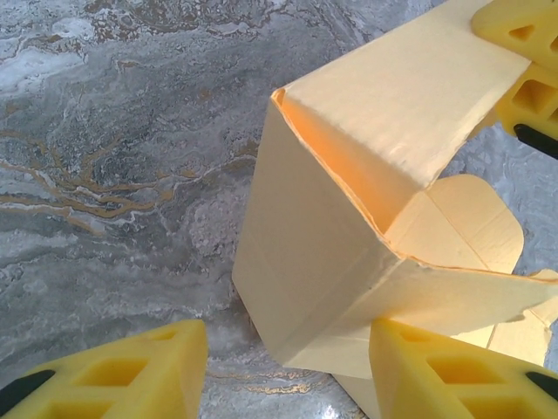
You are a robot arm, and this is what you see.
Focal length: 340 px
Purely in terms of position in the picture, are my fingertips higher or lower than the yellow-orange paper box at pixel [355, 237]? Lower
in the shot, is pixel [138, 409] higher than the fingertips No
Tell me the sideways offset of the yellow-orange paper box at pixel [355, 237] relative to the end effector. Right by 1.4 cm
